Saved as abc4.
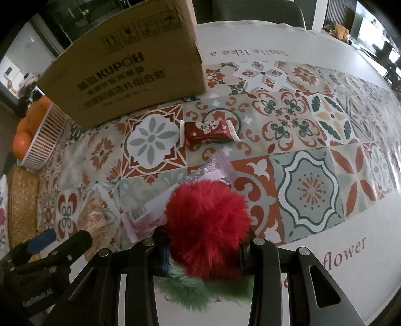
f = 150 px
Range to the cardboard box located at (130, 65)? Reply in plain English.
Measured from the camera, the cardboard box located at (130, 65) is 5.1 in away.
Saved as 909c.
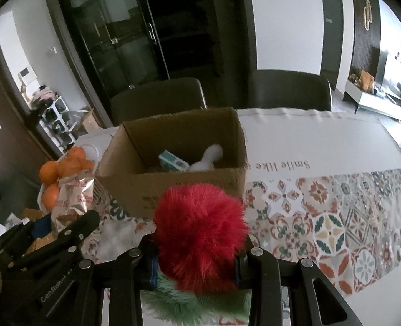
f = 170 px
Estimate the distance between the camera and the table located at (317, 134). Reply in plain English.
Measured from the camera, the table located at (317, 134) is 17.0 in away.
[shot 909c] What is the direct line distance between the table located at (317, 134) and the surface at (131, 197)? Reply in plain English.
The straight-line distance between the table located at (317, 134) and the surface at (131, 197) is 20.6 in.
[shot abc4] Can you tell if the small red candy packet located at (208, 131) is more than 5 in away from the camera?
Yes
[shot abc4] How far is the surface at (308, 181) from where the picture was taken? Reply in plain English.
Relative to the camera, the surface at (308, 181) sits at a depth of 5.7 in.
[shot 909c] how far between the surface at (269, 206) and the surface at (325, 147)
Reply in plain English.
distance from the surface at (269, 206) to the surface at (325, 147) is roughly 10.7 in
